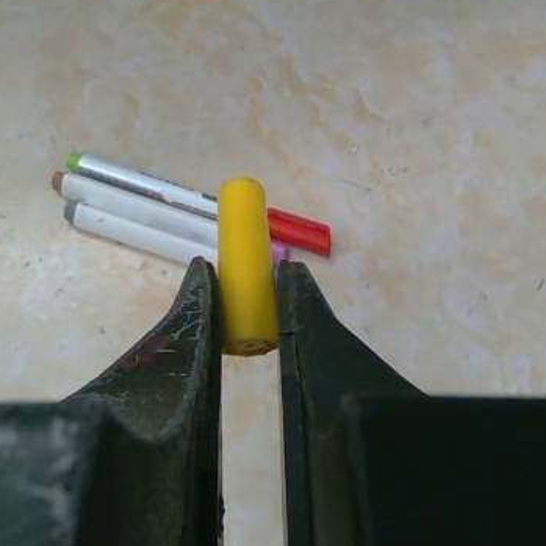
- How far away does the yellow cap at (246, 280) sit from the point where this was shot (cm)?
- About 13.1 centimetres.
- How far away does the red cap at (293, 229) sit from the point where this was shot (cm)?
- About 32.6 centimetres.
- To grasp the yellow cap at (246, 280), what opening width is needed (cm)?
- About 1.1 centimetres.
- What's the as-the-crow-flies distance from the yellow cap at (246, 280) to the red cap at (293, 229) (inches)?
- About 7.7 inches.
